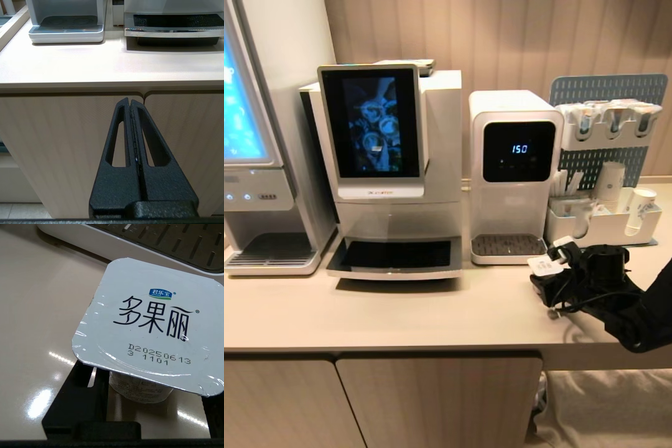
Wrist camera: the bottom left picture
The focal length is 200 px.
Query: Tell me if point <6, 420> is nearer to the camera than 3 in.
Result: No
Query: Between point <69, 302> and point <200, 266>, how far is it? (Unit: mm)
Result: 110
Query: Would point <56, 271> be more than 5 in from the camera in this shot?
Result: Yes
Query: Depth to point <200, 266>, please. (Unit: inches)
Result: 6.1
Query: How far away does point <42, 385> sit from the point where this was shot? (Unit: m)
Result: 0.140
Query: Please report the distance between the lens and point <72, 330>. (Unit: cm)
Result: 15.9
